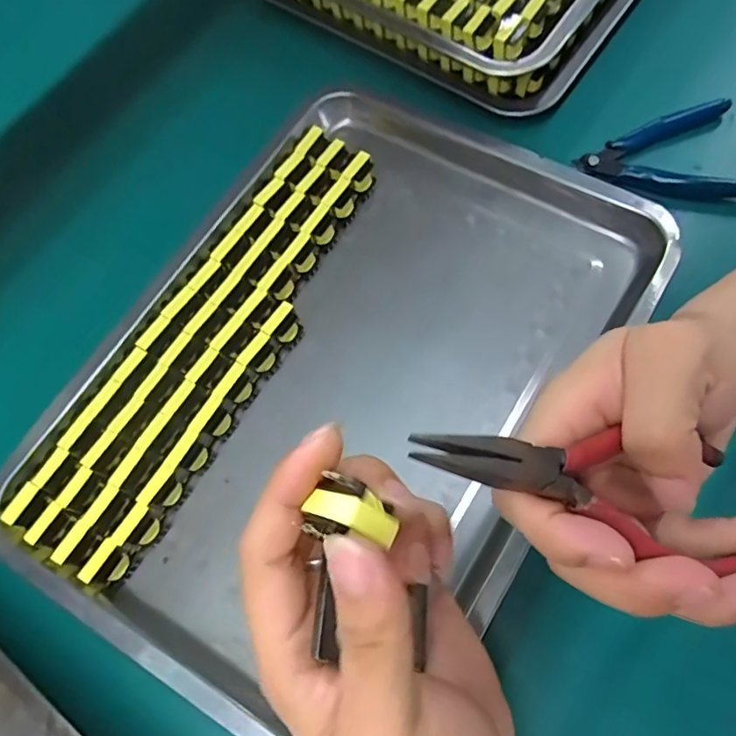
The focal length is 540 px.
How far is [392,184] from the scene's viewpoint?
41.5 centimetres

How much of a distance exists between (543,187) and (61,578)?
38.5 centimetres

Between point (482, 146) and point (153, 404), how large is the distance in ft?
0.92

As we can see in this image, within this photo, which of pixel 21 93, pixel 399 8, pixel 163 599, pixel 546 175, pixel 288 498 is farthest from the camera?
pixel 21 93

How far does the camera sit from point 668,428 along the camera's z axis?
0.528ft

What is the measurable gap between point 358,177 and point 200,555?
0.27 metres

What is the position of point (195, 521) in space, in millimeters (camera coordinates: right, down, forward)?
(-102, 94, 332)

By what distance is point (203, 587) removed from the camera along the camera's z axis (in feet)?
1.03

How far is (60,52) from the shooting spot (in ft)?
2.21

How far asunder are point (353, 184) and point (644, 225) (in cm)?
19.7

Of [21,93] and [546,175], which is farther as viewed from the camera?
[21,93]

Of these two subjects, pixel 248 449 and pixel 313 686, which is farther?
pixel 248 449

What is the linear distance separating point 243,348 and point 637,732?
1.038 ft

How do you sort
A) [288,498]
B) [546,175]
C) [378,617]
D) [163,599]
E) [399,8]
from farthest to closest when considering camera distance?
[399,8]
[546,175]
[163,599]
[288,498]
[378,617]

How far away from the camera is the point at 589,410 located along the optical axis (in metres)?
0.18

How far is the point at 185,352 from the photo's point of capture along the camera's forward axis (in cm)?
35.9

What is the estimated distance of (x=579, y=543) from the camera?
0.502ft

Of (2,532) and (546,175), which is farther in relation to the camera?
(546,175)

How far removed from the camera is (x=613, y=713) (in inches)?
10.25

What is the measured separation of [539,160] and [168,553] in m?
0.35

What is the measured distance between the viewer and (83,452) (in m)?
0.34

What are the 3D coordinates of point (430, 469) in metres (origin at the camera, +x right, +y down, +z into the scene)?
(0.039, 0.063, 0.324)

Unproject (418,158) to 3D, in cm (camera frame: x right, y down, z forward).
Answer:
(4.0, -15.2, 42.1)
